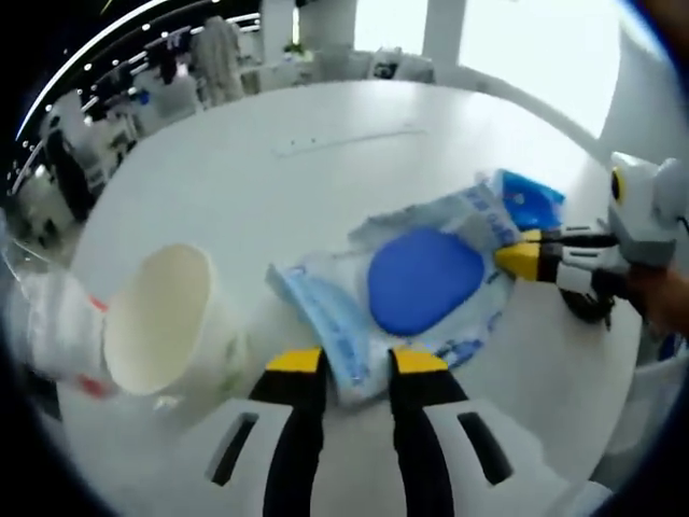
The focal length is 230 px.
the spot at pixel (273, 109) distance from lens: 0.48 m
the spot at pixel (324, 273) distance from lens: 0.16 m
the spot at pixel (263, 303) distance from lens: 0.16 m
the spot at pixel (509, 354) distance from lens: 0.14 m
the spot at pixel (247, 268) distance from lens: 0.18 m
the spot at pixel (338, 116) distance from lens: 0.42 m
